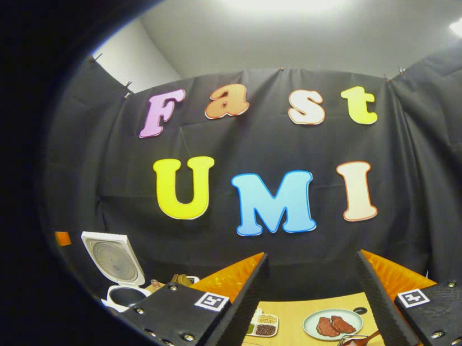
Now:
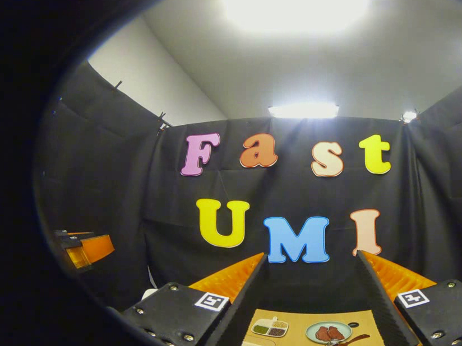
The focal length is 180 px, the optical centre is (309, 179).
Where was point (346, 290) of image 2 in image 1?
[341, 264]
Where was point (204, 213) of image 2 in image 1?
[162, 177]
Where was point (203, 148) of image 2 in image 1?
[165, 106]
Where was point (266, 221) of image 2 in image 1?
[235, 180]
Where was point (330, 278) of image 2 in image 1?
[319, 252]
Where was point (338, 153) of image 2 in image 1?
[318, 102]
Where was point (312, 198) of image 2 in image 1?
[290, 149]
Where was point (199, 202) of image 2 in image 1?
[156, 165]
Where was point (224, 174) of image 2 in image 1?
[186, 130]
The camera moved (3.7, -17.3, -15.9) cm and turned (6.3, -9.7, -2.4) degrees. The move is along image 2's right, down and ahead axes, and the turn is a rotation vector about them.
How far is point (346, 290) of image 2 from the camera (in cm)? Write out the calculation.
Same point in image 1: (341, 264)
Lens distortion: too large to triangulate
Estimated depth ~ 79.6 cm
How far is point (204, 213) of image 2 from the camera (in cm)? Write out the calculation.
Same point in image 1: (162, 177)
Lens distortion: too large to triangulate
Estimated depth ~ 84.7 cm
